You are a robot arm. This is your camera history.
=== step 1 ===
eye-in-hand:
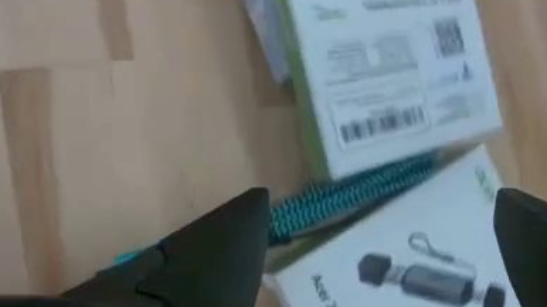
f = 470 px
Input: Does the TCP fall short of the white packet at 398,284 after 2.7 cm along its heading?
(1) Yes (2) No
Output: (1)
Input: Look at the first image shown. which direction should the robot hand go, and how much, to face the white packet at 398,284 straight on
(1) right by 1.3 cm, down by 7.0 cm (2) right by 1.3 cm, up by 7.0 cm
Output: (1)
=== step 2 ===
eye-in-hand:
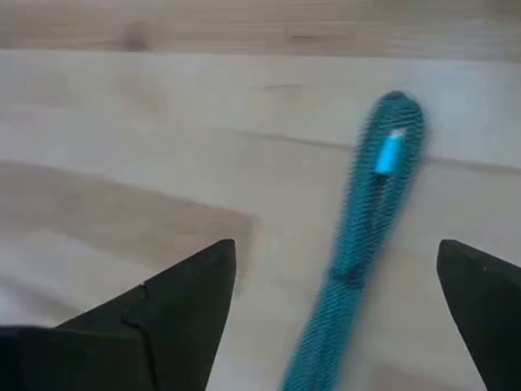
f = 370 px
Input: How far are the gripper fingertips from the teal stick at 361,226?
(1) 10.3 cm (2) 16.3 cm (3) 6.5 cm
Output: (3)
